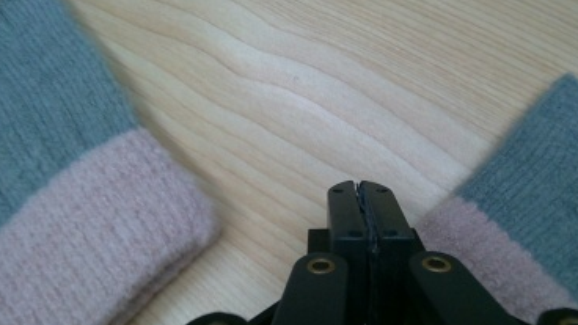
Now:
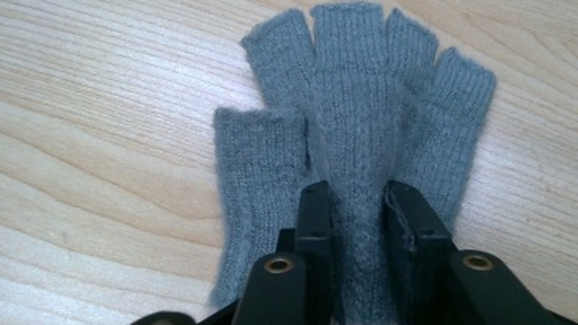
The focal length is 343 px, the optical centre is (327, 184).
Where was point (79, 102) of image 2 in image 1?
[446, 88]
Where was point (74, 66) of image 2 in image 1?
[441, 53]
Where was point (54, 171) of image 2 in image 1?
[420, 149]
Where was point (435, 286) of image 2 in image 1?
on the gripper
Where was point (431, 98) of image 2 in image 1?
out of view
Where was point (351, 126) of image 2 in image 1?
out of view
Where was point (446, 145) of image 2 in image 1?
out of view
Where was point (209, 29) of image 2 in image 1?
out of view
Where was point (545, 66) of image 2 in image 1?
out of view
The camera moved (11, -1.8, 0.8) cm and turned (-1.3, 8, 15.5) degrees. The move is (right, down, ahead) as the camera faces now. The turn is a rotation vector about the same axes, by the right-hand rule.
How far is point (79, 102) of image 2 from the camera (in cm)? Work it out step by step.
In image 1: (446, 88)
Lens distortion: small
Without the rotation = (446, 88) rotated by (1.3, -8, -15.5) degrees = (366, 61)
Disparity in x = 366 − 79 = 287 px
Pixels from centre = 366 − 327 = 39 px
Depth = (focal length × move right − pixels from centre × move ahead) / disparity = (343 × 11 − 39 × 0.8) / 287 = (3773 − 31.2) / 287 = 3741.8 / 287 = 13.0 cm
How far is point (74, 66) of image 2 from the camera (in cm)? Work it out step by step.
In image 1: (441, 53)
Lens distortion: small
Without the rotation = (441, 53) rotated by (1.3, -8, -15.5) degrees = (352, 29)
Disparity in x = 352 − 74 = 278 px
Pixels from centre = 352 − 327 = 25 px
Depth = (focal length × move right − pixels from centre × move ahead) / disparity = (343 × 11 − 25 × 0.8) / 278 = (3773 − 20) / 278 = 3753 / 278 = 13.5 cm
